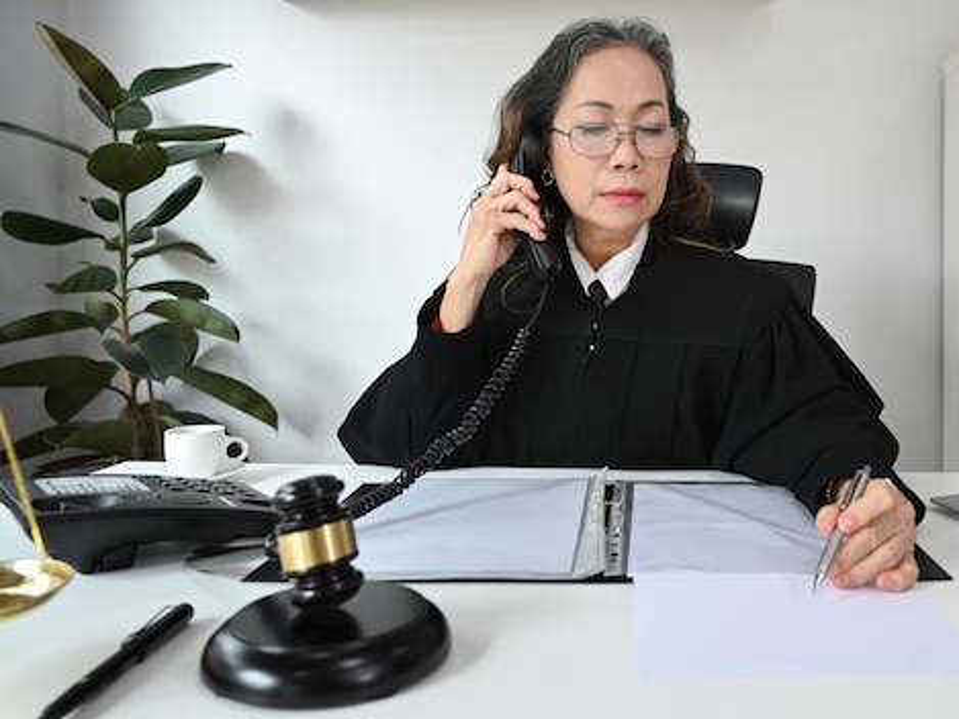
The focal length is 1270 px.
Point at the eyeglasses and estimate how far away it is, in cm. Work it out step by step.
Location: (614, 133)
Opposite edges: (551, 129), (679, 139)
Span in pixels = √((679 - 551)² + (139 - 129)²) = 128 px
Physical span ≈ 16.1 cm
Distance from the camera = focal length · physical span / span in pixels = 1270 · 16.1 / 128 = 159.7 cm
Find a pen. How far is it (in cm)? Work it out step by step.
Location: (837, 532)
Opposite edges: (814, 591), (865, 464)
Span in pixels = √((865 - 814)² + (591 - 464)²) = 137 px
Physical span ≈ 11.5 cm
Distance from the camera = focal length · physical span / span in pixels = 1270 · 11.5 / 137 = 106.6 cm
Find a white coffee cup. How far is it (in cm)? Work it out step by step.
Location: (203, 450)
Opposite edges: (164, 450), (248, 452)
Span in pixels = √((248 - 164)² + (452 - 450)²) = 84 px
Physical span ≈ 9.0 cm
Distance from the camera = focal length · physical span / span in pixels = 1270 · 9.0 / 84 = 136.1 cm
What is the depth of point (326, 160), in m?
2.616
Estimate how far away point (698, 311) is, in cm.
159.3
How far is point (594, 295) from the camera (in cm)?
158.4
